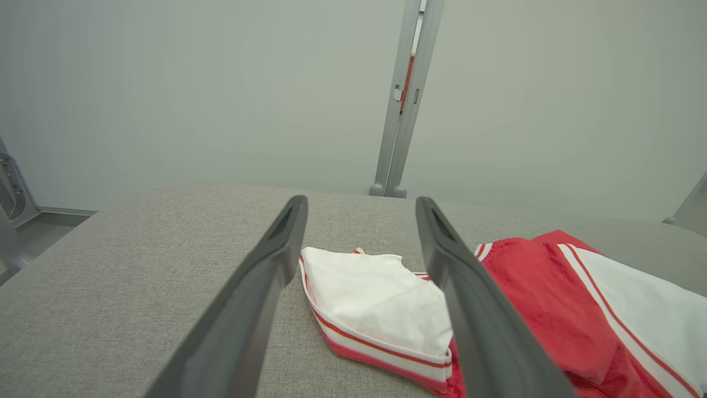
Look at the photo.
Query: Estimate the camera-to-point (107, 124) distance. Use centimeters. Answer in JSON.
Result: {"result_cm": 64.2}
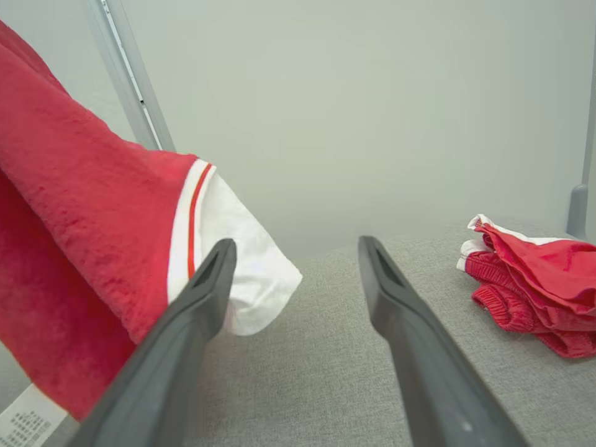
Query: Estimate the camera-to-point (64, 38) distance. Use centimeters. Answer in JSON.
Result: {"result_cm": 60.7}
